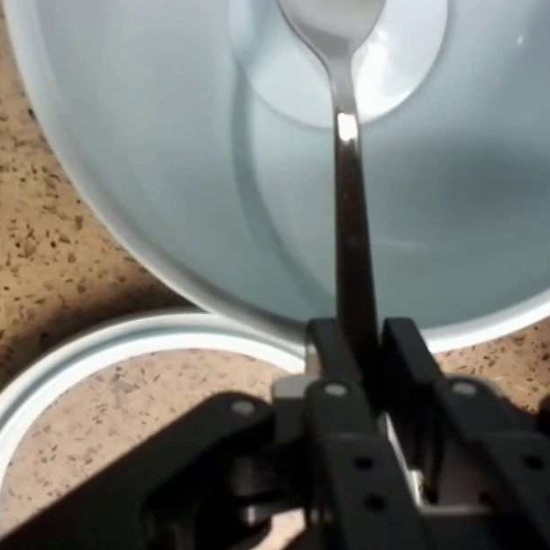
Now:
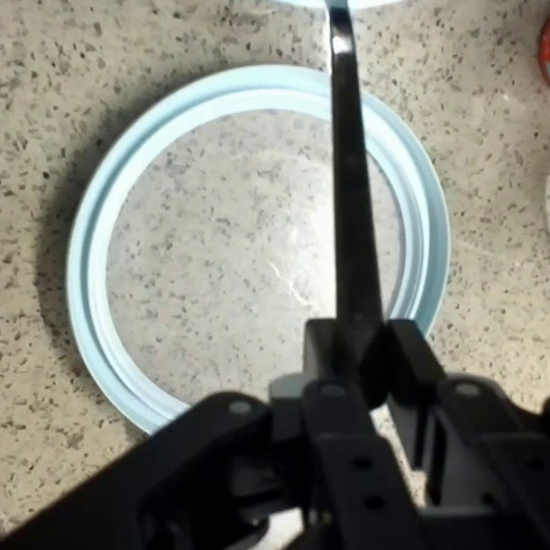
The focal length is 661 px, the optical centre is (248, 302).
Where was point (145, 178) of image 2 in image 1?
[84, 386]
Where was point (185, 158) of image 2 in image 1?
[135, 377]
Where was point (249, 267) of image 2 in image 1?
hidden
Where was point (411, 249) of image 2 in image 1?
hidden
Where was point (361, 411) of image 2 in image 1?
on the gripper
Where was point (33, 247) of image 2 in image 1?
out of view
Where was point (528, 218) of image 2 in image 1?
out of view
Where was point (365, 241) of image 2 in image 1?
moved
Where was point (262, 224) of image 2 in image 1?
hidden
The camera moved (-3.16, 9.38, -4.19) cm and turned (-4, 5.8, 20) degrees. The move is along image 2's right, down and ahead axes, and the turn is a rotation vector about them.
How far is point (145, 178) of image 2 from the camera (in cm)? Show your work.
Same point in image 1: (84, 386)
Lens distortion: small
Without the rotation = (84, 386) rotated by (4, -5.8, -20) degrees = (46, 406)
Shift in y = 406 - 178 = 228 px
Pixels from centre = 406 - 302 = 104 px
Depth = (focal length * move down - pixels from centre * move ahead) / shift = (661 * 9.38 - 104 * (-4.19)) / 228 = (6200.18 - (-435.76)) / 228 = 6635.94 / 228 = 29.1 cm
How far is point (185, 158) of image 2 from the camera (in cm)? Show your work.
Same point in image 1: (135, 377)
Lens distortion: small
Without the rotation = (135, 377) rotated by (4, -5.8, -20) degrees = (92, 379)
Shift in y = 379 - 158 = 221 px
Pixels from centre = 379 - 302 = 77 px
Depth = (focal length * move down - pixels from centre * move ahead) / shift = (661 * 9.38 - 77 * (-4.19)) / 221 = (6200.18 - (-322.63)) / 221 = 6522.81 / 221 = 29.5 cm
